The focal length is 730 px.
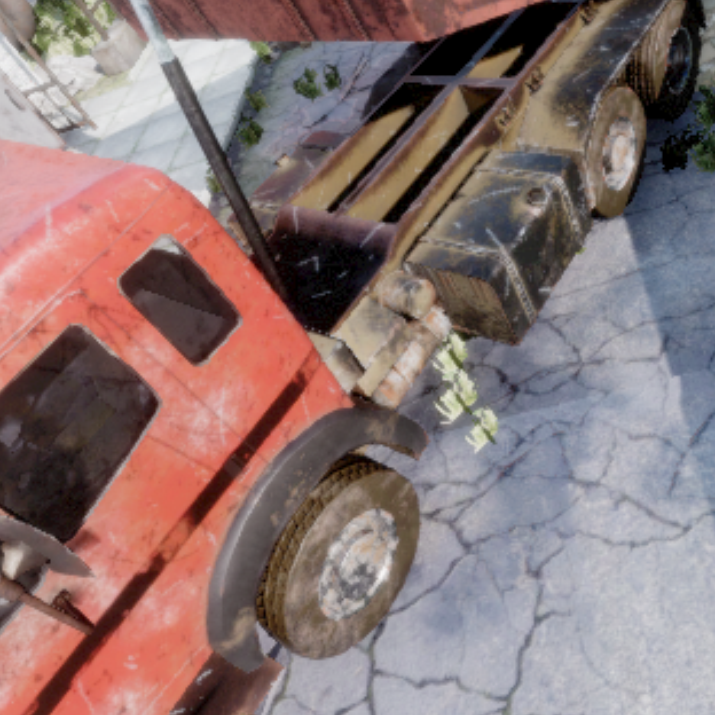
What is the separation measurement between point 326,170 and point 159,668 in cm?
420

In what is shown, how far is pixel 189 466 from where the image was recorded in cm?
394

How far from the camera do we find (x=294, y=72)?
1248 centimetres

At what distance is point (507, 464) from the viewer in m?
5.96

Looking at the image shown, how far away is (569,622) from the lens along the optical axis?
5.04 metres

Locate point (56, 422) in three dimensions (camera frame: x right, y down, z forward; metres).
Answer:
(-1.93, 0.37, 5.41)

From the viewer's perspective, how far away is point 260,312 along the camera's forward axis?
13.1 ft

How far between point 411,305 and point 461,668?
2.49 meters

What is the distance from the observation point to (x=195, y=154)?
11.9 m

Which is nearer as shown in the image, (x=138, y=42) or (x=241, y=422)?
(x=241, y=422)

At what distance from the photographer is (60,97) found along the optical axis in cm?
1618

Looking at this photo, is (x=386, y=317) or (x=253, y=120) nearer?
(x=386, y=317)

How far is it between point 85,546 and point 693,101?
686cm

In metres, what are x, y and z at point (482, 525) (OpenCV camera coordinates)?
(1.00, 1.25, 5.76)

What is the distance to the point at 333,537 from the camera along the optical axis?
5.00 m

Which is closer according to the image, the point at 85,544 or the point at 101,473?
the point at 85,544

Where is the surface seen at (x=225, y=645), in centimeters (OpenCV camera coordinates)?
(-65, 150, 439)

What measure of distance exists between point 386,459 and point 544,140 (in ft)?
10.3

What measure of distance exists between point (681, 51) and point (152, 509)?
6719mm

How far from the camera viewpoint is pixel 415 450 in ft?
16.9

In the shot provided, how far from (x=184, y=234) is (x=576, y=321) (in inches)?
159

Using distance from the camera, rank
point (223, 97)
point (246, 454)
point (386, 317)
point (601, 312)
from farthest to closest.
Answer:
point (223, 97) → point (601, 312) → point (386, 317) → point (246, 454)

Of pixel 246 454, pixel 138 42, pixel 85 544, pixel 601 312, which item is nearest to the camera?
pixel 85 544
